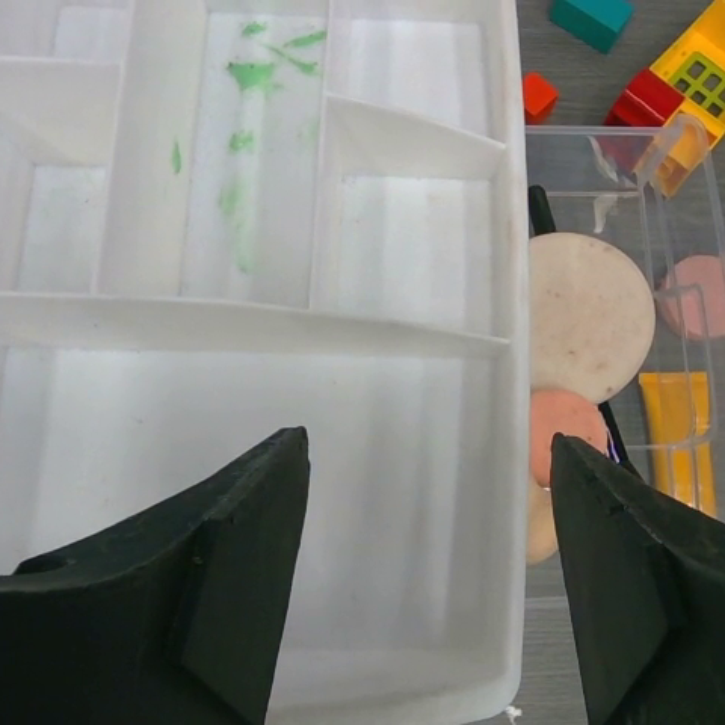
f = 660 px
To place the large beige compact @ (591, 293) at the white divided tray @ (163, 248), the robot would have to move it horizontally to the left in the image.
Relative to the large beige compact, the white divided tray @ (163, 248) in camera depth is closer.
